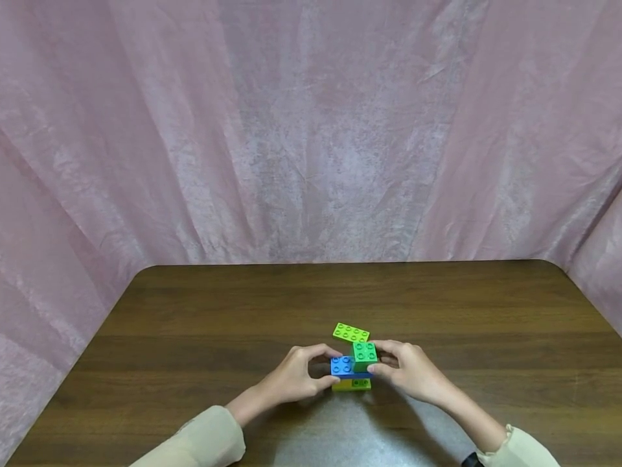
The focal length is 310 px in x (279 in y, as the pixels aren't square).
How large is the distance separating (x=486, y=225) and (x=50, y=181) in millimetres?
825

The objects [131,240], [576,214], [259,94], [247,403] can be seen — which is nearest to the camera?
[247,403]

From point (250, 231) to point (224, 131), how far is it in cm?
25.1

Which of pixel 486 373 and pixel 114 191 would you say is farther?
pixel 114 191

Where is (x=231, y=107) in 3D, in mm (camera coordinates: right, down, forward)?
(-124, -218, 493)

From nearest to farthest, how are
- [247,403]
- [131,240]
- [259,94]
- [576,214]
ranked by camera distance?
[247,403]
[259,94]
[576,214]
[131,240]

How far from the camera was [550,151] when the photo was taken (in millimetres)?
490

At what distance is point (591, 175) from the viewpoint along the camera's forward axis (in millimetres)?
508

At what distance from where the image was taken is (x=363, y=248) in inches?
28.28

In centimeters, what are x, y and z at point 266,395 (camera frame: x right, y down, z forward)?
(-5.9, 23.7, 41.9)

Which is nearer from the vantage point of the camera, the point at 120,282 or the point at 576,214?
the point at 576,214

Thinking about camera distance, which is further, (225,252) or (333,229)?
(225,252)

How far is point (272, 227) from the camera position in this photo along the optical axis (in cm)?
68.1

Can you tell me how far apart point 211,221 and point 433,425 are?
571mm

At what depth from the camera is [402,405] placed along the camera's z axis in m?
0.49

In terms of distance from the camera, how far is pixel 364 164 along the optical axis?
55.4 centimetres

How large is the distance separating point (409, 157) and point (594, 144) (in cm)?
28.1

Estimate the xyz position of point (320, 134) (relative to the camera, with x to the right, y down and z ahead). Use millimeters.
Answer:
(16, -184, 522)

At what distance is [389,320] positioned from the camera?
0.62m

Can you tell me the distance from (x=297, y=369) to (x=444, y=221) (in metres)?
0.44

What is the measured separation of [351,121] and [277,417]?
529 mm

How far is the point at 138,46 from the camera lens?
445 mm

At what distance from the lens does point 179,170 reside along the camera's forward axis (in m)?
0.59
